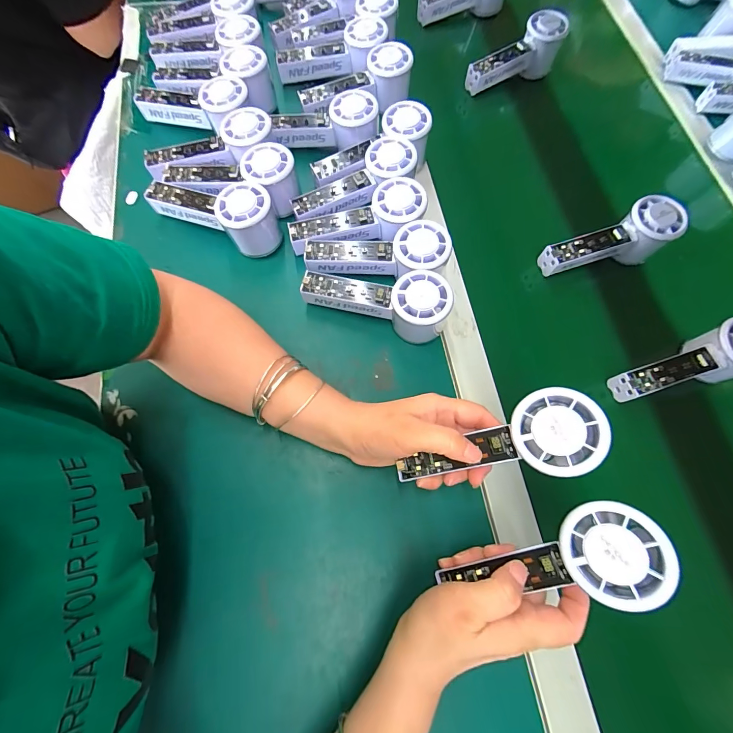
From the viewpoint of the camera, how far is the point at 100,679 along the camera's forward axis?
187 mm

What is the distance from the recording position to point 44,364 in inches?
8.06

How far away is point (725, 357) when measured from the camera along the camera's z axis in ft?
1.19

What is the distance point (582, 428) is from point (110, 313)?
0.32m

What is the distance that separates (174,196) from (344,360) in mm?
261

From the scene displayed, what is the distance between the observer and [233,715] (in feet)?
0.91

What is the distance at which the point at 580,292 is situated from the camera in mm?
480

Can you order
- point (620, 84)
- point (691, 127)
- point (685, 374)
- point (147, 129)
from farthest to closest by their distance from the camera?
point (620, 84), point (691, 127), point (147, 129), point (685, 374)

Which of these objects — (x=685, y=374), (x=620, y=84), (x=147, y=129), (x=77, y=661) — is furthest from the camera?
(x=620, y=84)

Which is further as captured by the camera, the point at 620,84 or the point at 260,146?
the point at 620,84

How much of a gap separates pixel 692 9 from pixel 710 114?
0.985 ft

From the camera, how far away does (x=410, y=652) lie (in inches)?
9.81

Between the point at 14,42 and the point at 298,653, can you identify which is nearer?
the point at 298,653

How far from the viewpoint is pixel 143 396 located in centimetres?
35.1

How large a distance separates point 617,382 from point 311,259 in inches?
13.62

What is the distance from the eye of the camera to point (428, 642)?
0.800 feet

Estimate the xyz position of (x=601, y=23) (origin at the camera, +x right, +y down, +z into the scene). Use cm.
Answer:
(54.1, -79.3, 82.0)

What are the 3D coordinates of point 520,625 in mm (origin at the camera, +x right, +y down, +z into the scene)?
(99, 167, 237)

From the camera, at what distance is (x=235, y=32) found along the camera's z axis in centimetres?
43.8

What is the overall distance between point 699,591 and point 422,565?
81.7cm

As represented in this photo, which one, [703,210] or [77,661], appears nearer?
[77,661]

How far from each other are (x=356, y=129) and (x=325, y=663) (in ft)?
1.74

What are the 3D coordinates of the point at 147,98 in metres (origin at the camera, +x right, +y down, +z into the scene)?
(-0.273, -0.334, 0.436)
